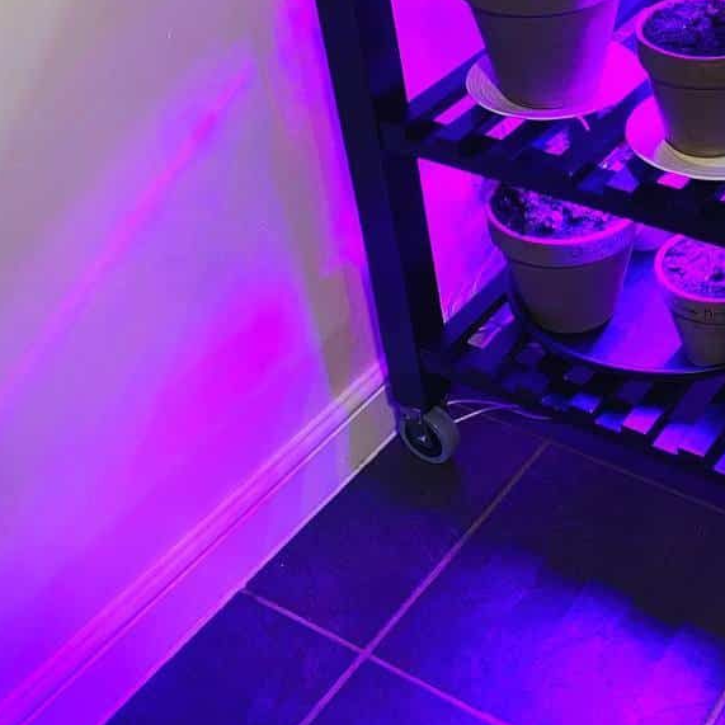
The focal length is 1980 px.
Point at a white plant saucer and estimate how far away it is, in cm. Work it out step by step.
Pixel: (603, 97)
Opposite edges: (469, 94), (643, 79)
Span in pixels = √((643 − 469)² + (94 − 79)²) = 175 px
Real span ≈ 18.4 cm
Distance = focal length × real span ÷ span in pixels = 1980 × 18.4 ÷ 175 = 208.2 cm
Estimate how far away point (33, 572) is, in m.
1.970
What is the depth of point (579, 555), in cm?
223.0
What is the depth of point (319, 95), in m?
2.140
